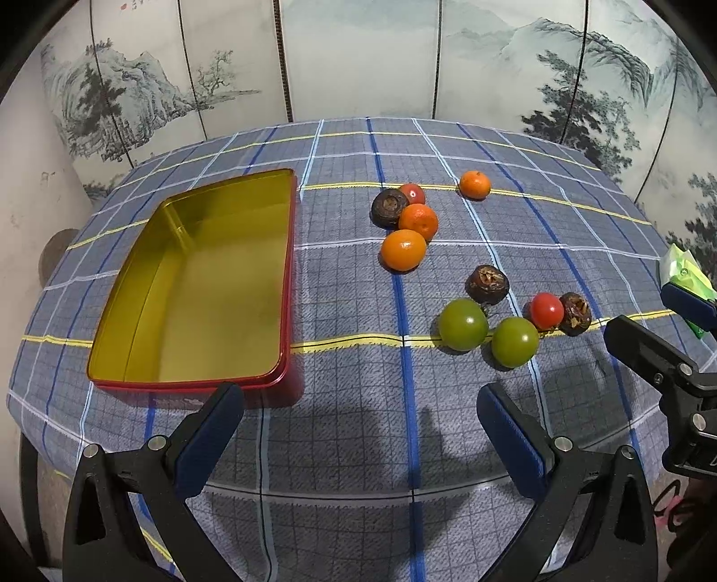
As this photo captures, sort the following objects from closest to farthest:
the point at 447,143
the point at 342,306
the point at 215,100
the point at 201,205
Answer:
the point at 342,306 → the point at 201,205 → the point at 447,143 → the point at 215,100

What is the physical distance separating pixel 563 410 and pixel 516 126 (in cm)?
97.8

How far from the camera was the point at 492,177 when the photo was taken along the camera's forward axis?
353mm

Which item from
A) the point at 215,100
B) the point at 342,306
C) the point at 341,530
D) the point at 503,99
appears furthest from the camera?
the point at 215,100

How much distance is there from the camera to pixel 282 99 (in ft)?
2.36

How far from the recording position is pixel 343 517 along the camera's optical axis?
126 millimetres

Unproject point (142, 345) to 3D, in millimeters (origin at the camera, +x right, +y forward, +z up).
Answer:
(-202, 196, -40)

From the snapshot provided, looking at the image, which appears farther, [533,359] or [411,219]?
[411,219]

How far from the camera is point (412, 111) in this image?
2.524ft

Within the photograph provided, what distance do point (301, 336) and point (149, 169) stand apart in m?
0.65

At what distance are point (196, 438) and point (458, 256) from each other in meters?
0.25

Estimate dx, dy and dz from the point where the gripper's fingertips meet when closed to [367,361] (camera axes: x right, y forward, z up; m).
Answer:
(0.006, 0.059, -0.006)

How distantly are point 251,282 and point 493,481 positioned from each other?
25.0 centimetres

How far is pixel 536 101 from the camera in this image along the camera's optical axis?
0.60m

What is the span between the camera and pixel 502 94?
24.89 inches

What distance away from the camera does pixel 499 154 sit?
0.41 m

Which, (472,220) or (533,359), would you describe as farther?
(472,220)

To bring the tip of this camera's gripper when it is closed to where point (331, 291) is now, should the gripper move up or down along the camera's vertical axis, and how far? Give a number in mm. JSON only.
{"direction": "up", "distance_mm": 44}

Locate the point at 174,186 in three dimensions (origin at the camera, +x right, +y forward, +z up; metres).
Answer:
(-0.332, 0.382, 0.209)

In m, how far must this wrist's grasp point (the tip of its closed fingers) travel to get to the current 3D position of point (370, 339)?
0.07

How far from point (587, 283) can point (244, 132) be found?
0.72 m

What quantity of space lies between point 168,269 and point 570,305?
0.40m

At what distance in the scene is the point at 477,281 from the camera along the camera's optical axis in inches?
8.32

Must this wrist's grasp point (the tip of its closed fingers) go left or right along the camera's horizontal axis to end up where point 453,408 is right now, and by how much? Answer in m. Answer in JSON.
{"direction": "right", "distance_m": 0.064}

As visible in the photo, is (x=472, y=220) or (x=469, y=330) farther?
(x=472, y=220)

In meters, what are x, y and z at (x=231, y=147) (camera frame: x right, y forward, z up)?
(-0.266, 0.461, 0.322)

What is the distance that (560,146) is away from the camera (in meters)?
0.52
